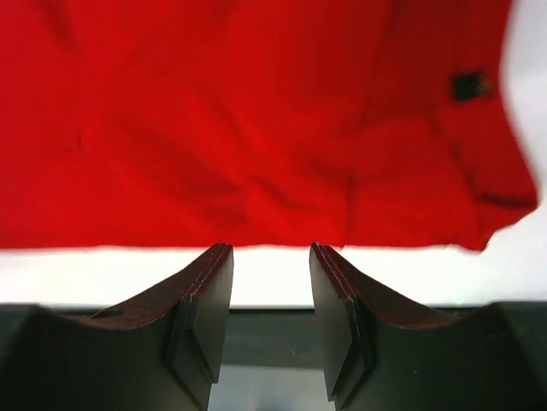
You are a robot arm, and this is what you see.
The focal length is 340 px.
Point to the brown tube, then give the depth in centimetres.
not found

Locate the small black tag and estimate the distance from the camera (centimetres).
column 467, row 86, 16 centimeters

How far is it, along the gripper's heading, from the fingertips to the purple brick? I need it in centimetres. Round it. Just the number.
not found

